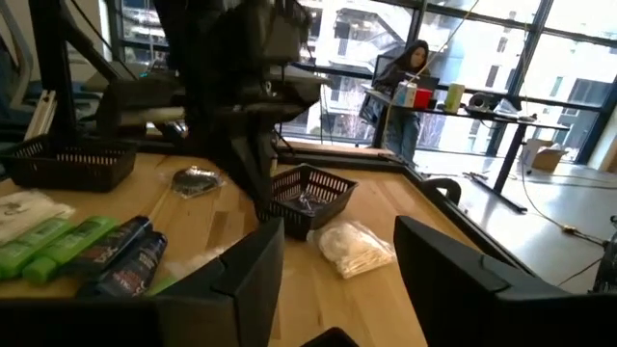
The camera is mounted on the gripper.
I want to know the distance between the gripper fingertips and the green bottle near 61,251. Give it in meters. 0.342m
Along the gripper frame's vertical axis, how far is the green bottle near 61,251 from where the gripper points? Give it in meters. down: 0.128m
